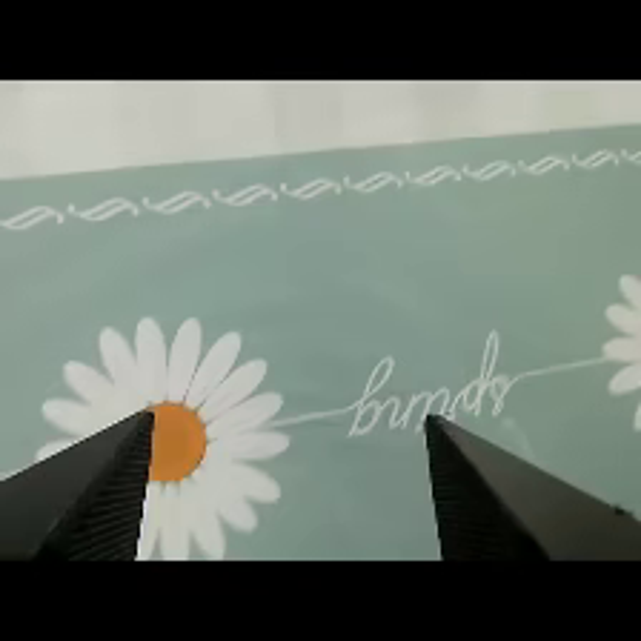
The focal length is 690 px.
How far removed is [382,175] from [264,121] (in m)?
0.068

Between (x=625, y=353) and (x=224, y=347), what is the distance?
0.240m

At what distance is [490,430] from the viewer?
0.382 metres

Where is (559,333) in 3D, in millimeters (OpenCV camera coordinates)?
(150, 1, 395)

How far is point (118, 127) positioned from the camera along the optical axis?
32.9 centimetres

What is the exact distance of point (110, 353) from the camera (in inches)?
12.83

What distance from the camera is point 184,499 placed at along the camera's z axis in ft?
1.092

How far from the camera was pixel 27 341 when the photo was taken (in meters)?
0.316

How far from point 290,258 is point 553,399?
173mm

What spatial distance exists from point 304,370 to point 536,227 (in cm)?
16.0

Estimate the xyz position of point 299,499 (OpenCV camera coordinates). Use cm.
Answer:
(0.0, 8.5, 34.9)

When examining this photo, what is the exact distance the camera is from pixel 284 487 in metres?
0.347

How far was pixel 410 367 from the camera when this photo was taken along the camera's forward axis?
369 mm

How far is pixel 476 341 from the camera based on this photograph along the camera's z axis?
38.0 centimetres

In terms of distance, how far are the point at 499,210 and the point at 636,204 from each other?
93mm

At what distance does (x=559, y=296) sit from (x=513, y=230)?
0.047 m

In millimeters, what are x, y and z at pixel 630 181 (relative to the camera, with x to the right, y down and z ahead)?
(198, -90, 410)

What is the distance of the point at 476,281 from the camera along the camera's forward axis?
38.1 centimetres
